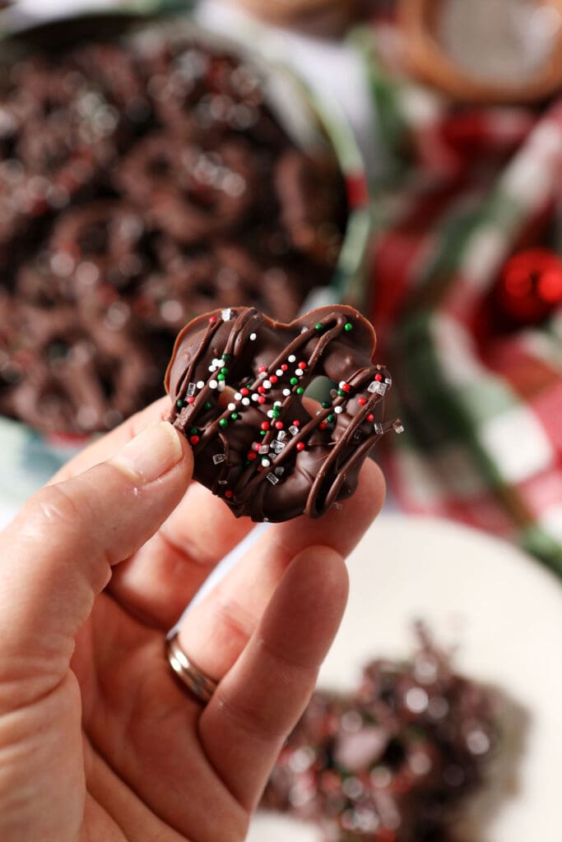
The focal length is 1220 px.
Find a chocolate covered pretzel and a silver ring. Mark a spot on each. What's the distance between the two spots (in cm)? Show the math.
Chocolate covered pretzel: at (271, 412), depth ≈ 24.0 cm
Silver ring: at (188, 672), depth ≈ 28.7 cm
Gap in the image plane ≈ 6.4 cm
Depth gap = 28.7 - 24.0 = 4.7 cm
Straight-line distance = sqrt(gap in the image plane^2 + depth gap^2) = sqrt(6.4^2 + 4.7^2) = 7.9 cm
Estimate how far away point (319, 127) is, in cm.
36.0
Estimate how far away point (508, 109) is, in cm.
38.2
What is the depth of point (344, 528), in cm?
27.3
